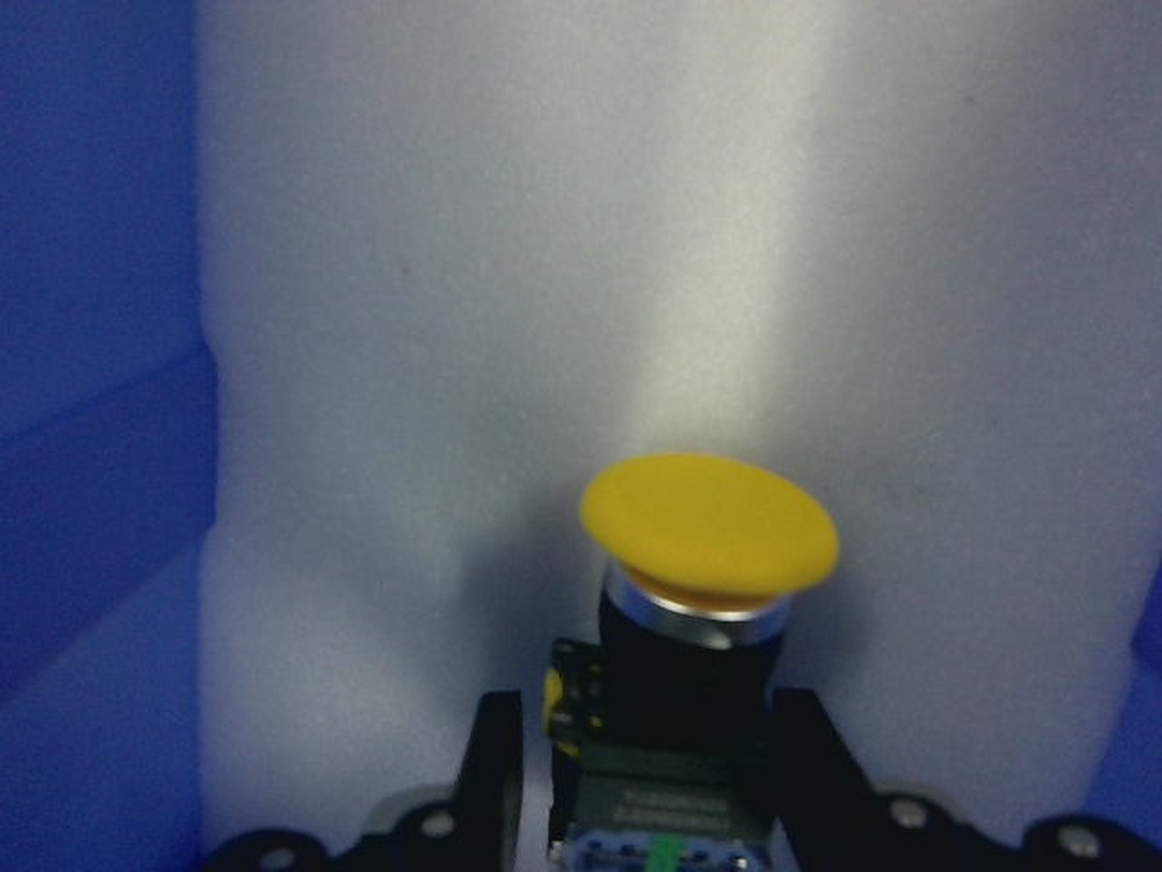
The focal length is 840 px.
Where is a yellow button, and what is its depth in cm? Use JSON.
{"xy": [716, 527], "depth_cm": 12.6}
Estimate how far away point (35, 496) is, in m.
0.107
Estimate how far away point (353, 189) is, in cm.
13.9
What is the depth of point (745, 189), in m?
0.138
